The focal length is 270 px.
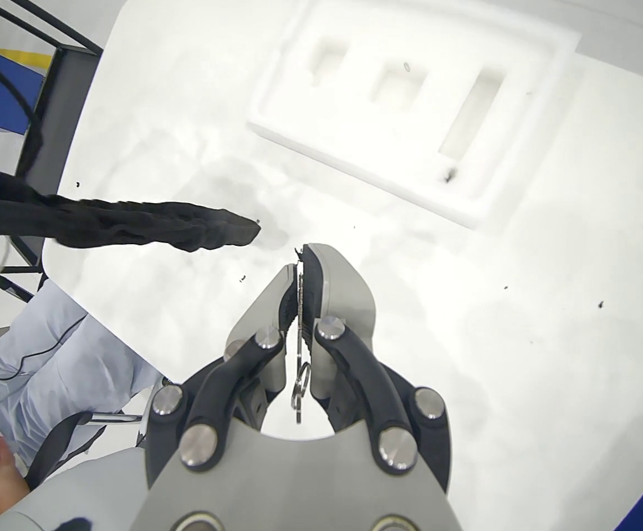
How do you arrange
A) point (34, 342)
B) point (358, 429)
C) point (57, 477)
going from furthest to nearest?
point (34, 342)
point (57, 477)
point (358, 429)

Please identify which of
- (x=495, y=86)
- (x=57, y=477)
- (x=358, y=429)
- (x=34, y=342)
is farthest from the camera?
(x=34, y=342)

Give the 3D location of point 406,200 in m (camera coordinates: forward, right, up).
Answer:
(0.310, 0.095, 0.075)

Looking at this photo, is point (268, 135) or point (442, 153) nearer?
point (442, 153)

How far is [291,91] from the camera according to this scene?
12.23 inches

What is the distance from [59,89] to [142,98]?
0.791 m

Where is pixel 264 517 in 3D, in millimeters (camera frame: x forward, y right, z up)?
(46, -11, -47)

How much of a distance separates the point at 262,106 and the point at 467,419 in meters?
0.435

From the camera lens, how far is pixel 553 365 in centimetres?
27.1

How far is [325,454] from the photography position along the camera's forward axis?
2.20 inches

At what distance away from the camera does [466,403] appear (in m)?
0.293

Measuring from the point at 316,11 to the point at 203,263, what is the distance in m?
0.361

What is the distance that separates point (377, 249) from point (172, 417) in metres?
0.281

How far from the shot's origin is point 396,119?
0.929 feet

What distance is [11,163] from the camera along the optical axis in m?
1.671

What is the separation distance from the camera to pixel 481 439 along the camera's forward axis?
288mm

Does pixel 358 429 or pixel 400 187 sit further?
pixel 400 187

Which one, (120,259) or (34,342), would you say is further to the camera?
(34,342)

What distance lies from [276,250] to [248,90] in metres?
0.237

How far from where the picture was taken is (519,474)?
10.87 inches

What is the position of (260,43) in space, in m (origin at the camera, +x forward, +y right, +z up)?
(0.363, -0.088, 0.318)

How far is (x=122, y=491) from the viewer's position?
0.343m

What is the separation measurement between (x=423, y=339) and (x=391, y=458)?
0.275m
